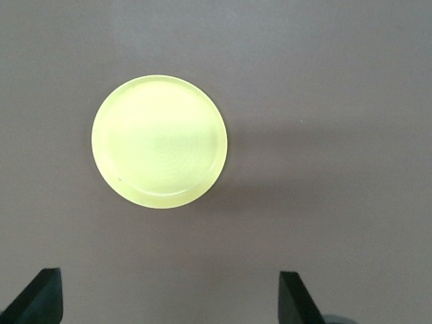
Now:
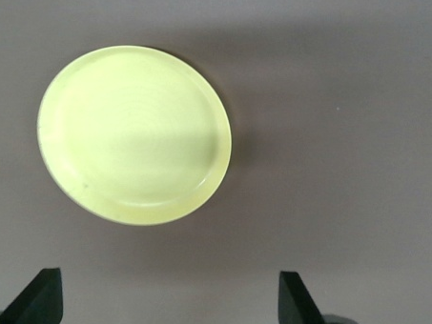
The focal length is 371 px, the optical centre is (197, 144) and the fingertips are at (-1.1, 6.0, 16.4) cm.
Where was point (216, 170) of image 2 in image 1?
[216, 164]
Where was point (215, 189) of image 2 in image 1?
[215, 179]
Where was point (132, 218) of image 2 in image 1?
[152, 204]
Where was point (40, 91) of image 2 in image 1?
[95, 107]
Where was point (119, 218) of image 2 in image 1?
[143, 203]
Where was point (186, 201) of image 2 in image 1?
[193, 190]
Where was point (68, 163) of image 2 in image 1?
[110, 160]
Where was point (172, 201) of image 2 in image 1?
[182, 192]
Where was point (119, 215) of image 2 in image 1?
[143, 201]
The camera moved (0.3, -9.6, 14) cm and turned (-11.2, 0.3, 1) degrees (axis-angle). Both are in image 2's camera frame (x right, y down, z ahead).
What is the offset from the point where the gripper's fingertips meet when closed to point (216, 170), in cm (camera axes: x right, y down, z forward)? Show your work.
In image 1: (216, 164)
Lens distortion: small
Without the rotation = (216, 164) rotated by (11.2, -0.3, -1) degrees = (214, 91)
Shift in y = 91 - 170 = -79 px
Pixels from centre = 91 - 144 = -53 px
Depth = (focal length * move down - pixels from centre * move ahead) / shift = (371 * (-9.6) - (-53) * 14) / (-79) = (-3561.6 - (-742)) / (-79) = -2819.6 / (-79) = 35.7 cm
Right of the camera = (x - centre x) * depth / focal length = (216 - 197) * 35.7 / 371 = 1.8 cm
Down from the camera = (y - centre y) * depth / focal length = (170 - 144) * 35.7 / 371 = 2.5 cm
Offset = (right, down, depth) - fingertips = (1.8, 2.5, 35.7) - (-1.1, 6.0, 16.4) = (2.9, -3.5, 19.3) cm
Is that point where the fingertips would close? no
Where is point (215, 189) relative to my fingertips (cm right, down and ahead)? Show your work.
In image 1: (215, 179)
Lens distortion: small
Without the rotation = (215, 179) rotated by (11.2, -0.3, -1) degrees = (213, 106)
Shift in y = 106 - 189 = -83 px
Pixels from centre = 106 - 144 = -38 px
Depth = (focal length * move down - pixels from centre * move ahead) / shift = (371 * (-9.6) - (-38) * 14) / (-83) = (-3561.6 - (-532)) / (-83) = -3029.6 / (-83) = 36.5 cm
Right of the camera = (x - centre x) * depth / focal length = (215 - 197) * 36.5 / 371 = 1.8 cm
Down from the camera = (y - centre y) * depth / focal length = (189 - 144) * 36.5 / 371 = 4.4 cm
Offset = (right, down, depth) - fingertips = (1.8, 4.4, 36.5) - (-1.1, 6.0, 16.4) = (2.9, -1.6, 20.1) cm
Is that point where the fingertips would close? no
